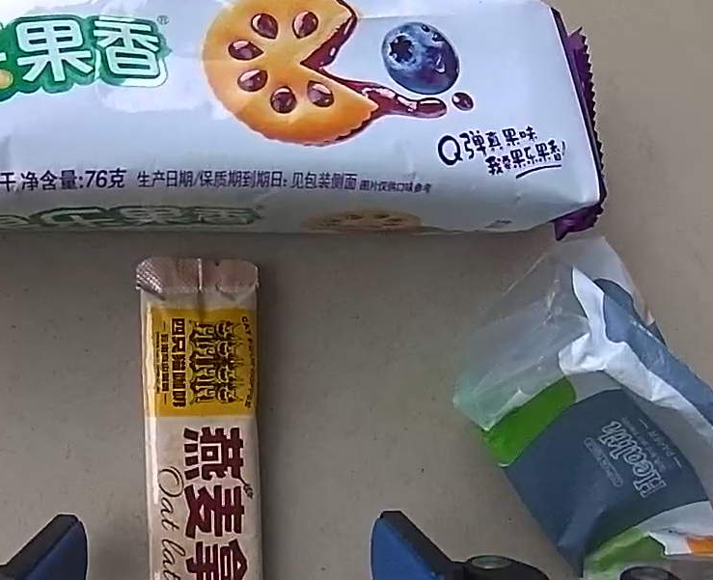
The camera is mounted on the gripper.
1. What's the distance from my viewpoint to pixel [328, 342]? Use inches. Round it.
about 7 inches
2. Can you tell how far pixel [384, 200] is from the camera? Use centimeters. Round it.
about 14 centimeters
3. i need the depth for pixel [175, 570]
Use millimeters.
about 144 millimeters
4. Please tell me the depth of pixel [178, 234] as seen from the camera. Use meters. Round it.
about 0.17 meters
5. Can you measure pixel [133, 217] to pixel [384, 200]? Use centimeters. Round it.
about 5 centimeters
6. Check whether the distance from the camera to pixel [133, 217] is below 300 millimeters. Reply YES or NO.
YES
